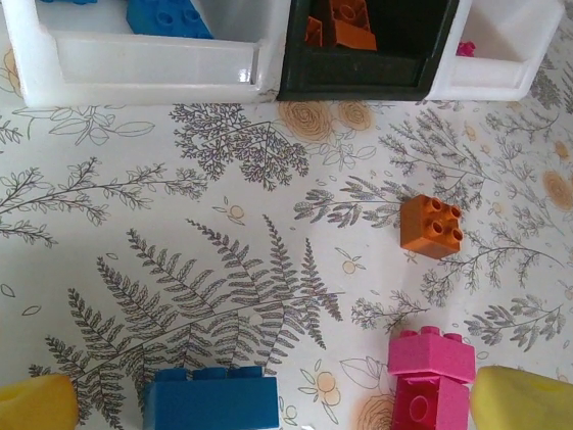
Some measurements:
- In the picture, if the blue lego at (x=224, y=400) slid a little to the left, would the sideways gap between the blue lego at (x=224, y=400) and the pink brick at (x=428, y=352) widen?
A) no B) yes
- B) yes
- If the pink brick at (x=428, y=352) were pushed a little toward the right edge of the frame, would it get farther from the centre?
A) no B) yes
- B) yes
